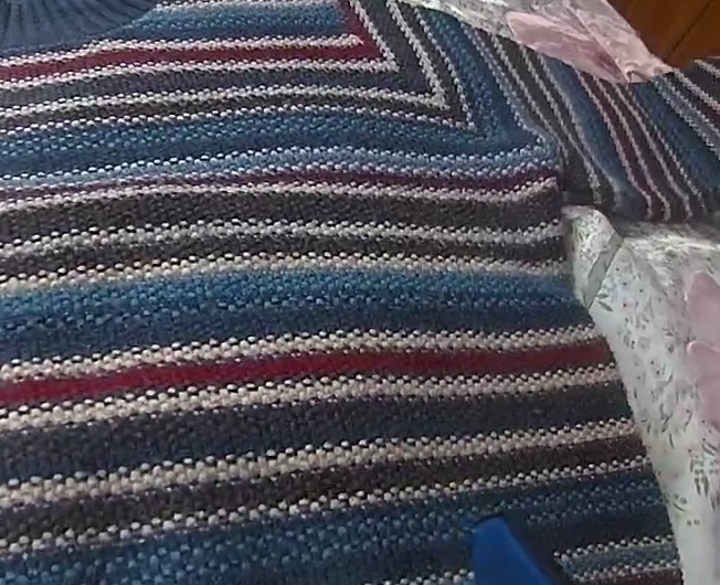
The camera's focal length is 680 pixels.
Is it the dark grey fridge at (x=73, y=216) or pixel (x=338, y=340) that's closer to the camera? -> dark grey fridge not found
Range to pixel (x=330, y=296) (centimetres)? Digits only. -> 27.8
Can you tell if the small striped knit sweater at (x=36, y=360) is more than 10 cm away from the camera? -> yes
